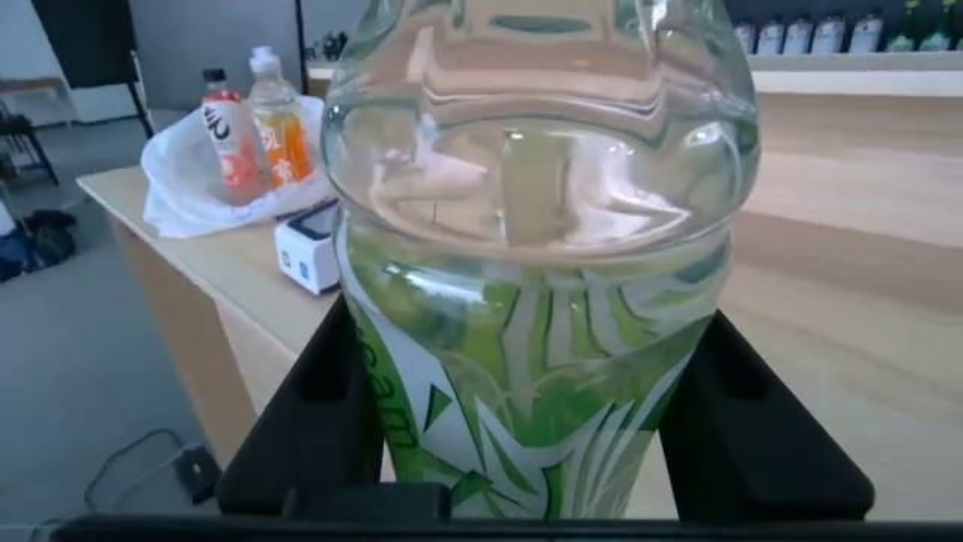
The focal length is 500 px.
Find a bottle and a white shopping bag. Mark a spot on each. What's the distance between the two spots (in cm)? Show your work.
Bottle: pixel (276, 106), depth: about 71.2 cm
White shopping bag: pixel (185, 208), depth: about 75.1 cm
Offset across the image: about 21.1 cm
Depth offset = 75.1 - 71.2 = 3.9 cm
Straight-line distance = sqrt(offset across the image^2 + depth offset^2) = sqrt(21.1^2 + 3.9^2) = 21.5 cm
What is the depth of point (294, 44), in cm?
102.3
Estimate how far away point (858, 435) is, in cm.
28.7
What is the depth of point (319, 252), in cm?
49.5
